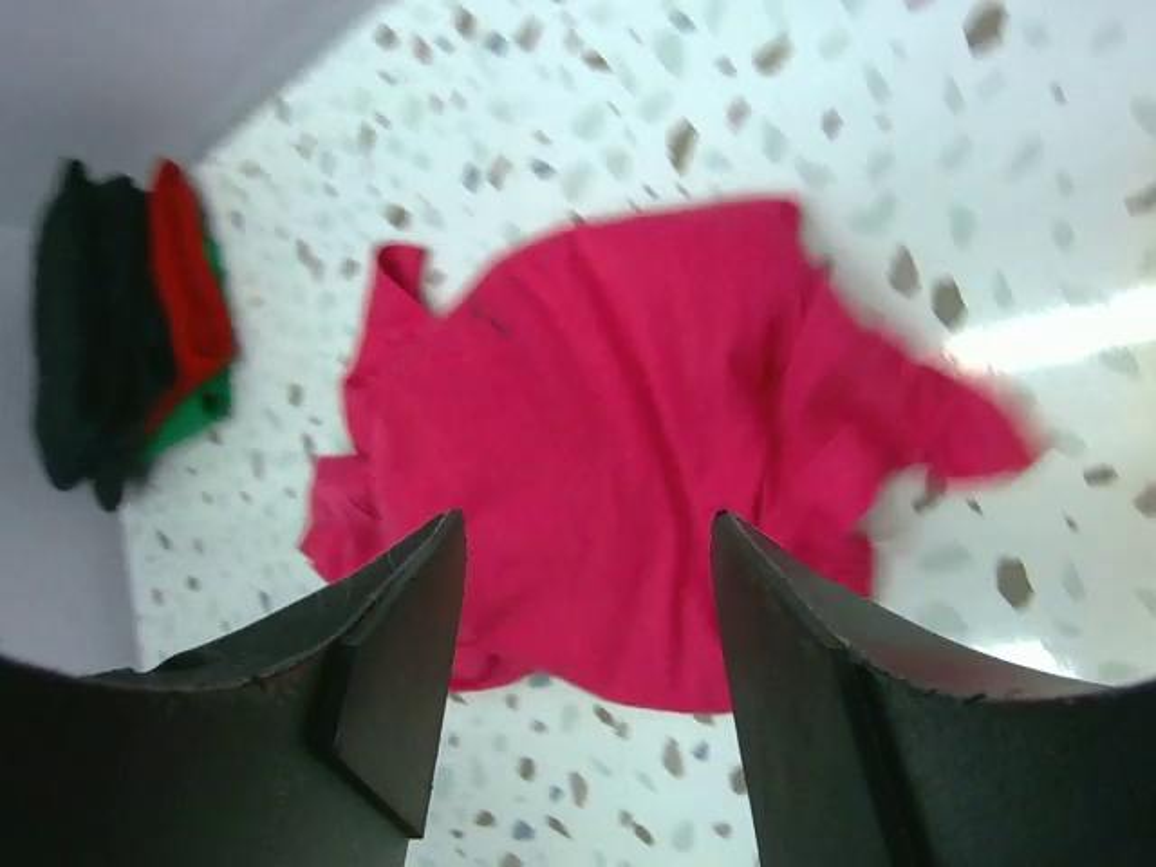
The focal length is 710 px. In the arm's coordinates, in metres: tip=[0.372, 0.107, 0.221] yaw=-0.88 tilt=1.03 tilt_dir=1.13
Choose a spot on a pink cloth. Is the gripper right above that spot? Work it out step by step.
Pink cloth: at (643, 374)
Where the gripper would land: (844, 489)
Gap right in the picture: about -0.097 m
Gap up in the picture: about 0.055 m
Picture right, in the arm's axes = (cos(yaw), sin(yaw)) = (cos(-0.88), sin(-0.88)) = (0.637, -0.771)
Picture up, in the arm's axes = (-sin(yaw), cos(yaw)) = (0.771, 0.637)
Move = gap right * picture right + gap up * picture up = -0.097 * (0.637, -0.771) + 0.055 * (0.771, 0.637) = (-0.019, 0.110) m
Target = tip + move = (0.372, 0.107) + (-0.019, 0.110) = (0.353, 0.217) m
Length of the move = sqrt((-0.019)^2 + 0.110^2) = 0.112 m
Lined up (within 0.02 m)? 0.112 >= 0.02, so no
